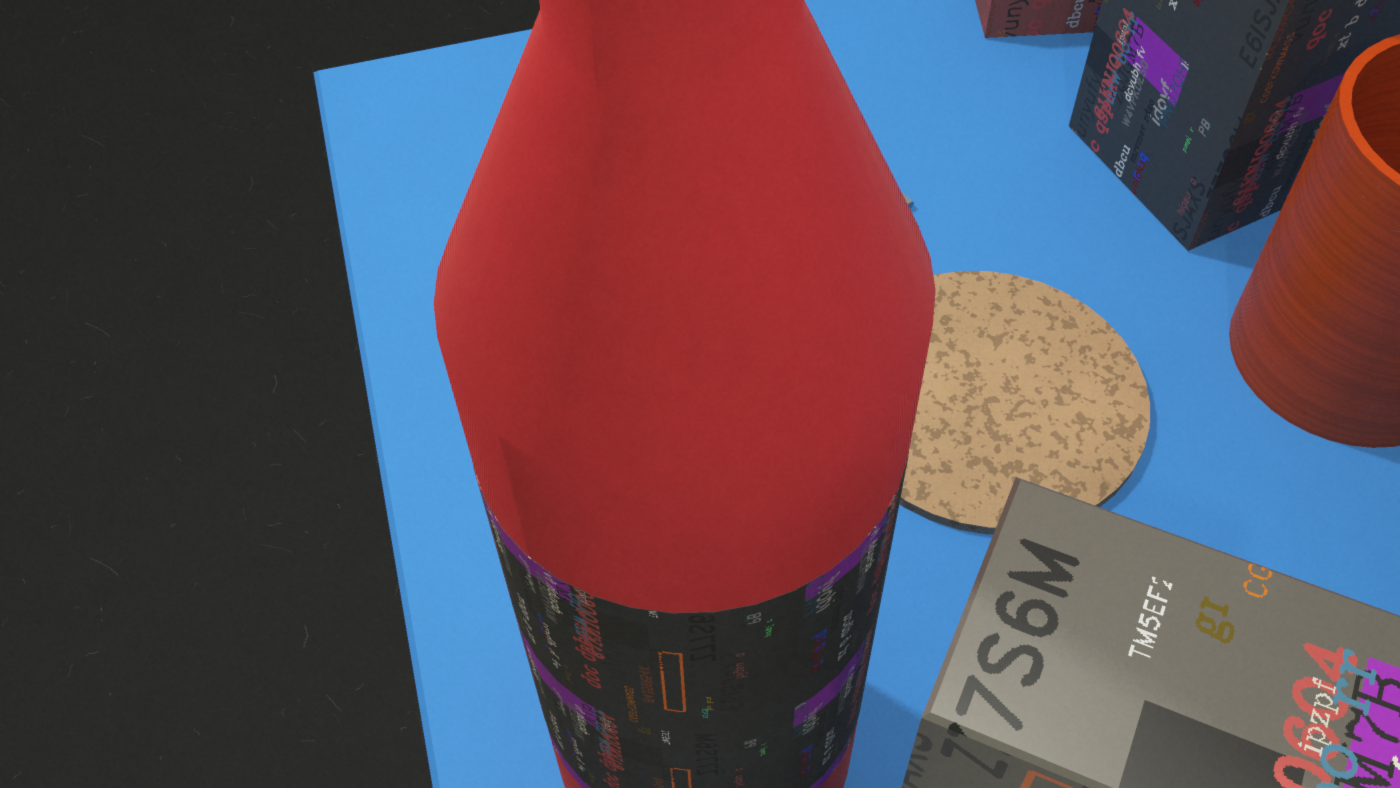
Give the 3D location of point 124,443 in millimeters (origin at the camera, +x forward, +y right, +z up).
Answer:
(1372, -569, -49)

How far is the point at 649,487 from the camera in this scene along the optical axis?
7.44 inches

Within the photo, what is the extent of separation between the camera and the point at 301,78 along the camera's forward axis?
5.499 feet

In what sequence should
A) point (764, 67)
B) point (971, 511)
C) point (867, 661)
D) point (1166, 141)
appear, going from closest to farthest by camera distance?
point (764, 67) → point (867, 661) → point (971, 511) → point (1166, 141)

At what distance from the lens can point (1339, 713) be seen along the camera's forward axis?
0.17 metres

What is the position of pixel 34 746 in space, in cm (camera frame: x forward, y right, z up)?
(119.1, -57.2, -30.3)

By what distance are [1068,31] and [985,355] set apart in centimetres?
16.0

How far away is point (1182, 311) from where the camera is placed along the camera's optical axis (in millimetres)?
442

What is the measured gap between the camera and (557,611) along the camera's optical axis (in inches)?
9.22

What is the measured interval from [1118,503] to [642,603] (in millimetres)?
226

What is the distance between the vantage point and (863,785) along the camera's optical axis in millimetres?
355

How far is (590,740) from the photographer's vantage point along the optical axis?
279mm

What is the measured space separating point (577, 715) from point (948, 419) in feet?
0.60

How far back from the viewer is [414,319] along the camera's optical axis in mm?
446

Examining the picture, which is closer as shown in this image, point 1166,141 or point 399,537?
point 399,537

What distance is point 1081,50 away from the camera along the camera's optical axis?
514 mm

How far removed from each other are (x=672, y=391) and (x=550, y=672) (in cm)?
10.4

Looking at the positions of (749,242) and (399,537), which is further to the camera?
(399,537)

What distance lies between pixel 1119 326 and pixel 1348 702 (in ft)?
0.92

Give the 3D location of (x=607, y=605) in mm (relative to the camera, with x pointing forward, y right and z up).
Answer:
(221, -15, -34)

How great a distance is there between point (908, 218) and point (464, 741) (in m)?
0.22

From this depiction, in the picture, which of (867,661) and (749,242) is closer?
(749,242)

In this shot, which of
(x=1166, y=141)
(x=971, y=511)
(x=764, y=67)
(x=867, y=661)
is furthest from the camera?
(x=1166, y=141)
